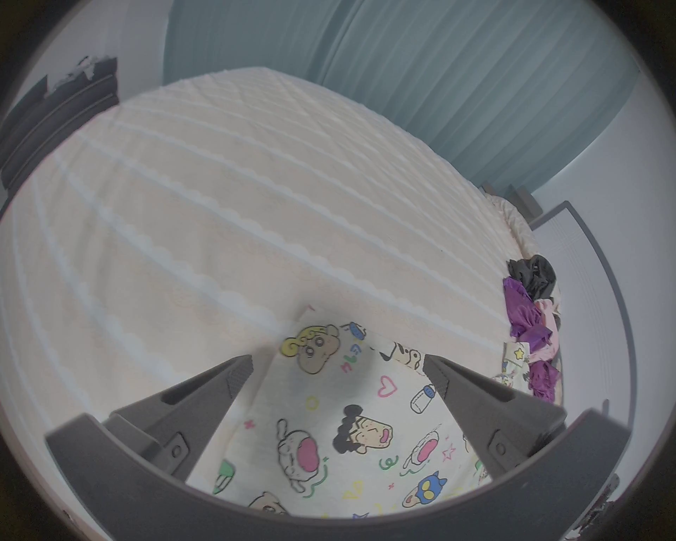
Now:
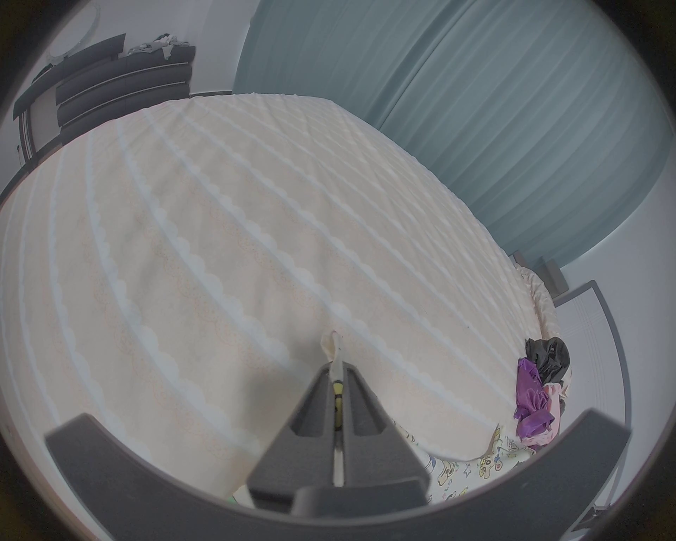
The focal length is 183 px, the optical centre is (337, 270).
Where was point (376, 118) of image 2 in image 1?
[316, 74]
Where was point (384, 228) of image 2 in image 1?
[333, 169]
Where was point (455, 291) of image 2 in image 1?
[421, 218]
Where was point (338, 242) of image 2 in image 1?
[283, 189]
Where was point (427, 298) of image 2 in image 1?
[391, 227]
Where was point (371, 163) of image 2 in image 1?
[313, 115]
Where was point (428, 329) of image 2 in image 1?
[397, 256]
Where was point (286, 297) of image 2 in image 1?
[235, 248]
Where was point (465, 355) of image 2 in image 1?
[445, 278]
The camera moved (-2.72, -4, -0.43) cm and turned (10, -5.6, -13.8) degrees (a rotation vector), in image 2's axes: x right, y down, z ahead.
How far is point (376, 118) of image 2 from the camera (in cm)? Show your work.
Same point in image 1: (316, 74)
Lens distortion: too large to triangulate
Estimated depth ≈ 99.6 cm
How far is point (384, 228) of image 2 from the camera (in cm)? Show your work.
Same point in image 1: (333, 169)
Lens distortion: too large to triangulate
Estimated depth ≈ 32.4 cm
